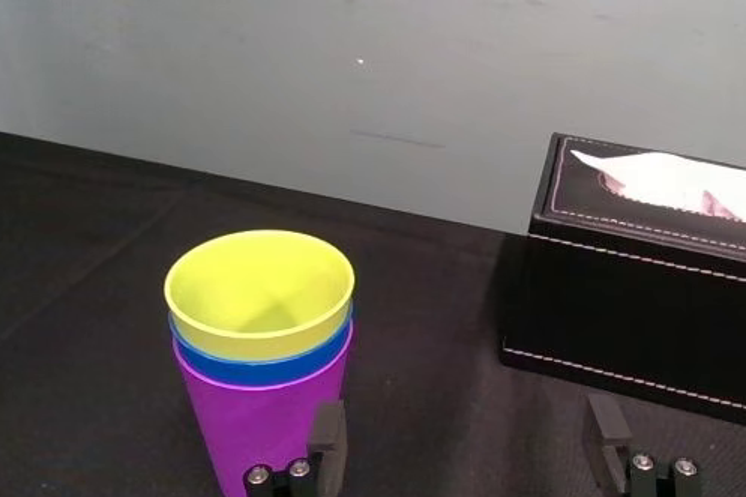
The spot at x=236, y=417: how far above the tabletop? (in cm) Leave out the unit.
6.7
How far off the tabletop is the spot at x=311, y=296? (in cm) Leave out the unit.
8.1
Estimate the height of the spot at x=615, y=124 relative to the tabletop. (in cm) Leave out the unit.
1.9
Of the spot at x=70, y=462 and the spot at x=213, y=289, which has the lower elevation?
spot at x=70, y=462
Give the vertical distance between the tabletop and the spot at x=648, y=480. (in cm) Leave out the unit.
11.9
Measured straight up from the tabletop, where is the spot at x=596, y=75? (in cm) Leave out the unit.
6.9
